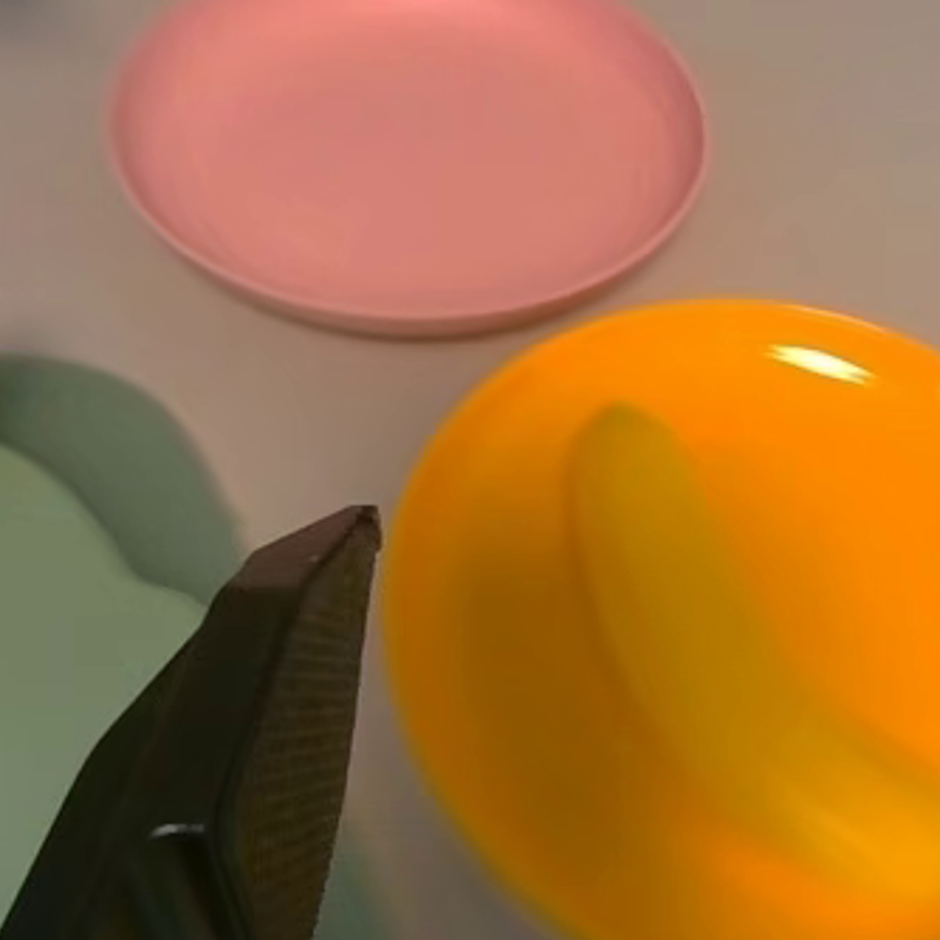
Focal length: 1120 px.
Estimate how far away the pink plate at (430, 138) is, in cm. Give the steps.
Real size ≈ 18.8 cm
Edge pixels: (114, 138), (704, 138)
Apparent size = 704 − 114 = 590 px
Distance = focal length × real size ÷ apparent size = 1120 × 18.8 ÷ 590 = 35.7 cm
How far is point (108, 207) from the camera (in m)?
0.337
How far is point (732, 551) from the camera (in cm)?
29.6
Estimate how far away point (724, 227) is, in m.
0.362
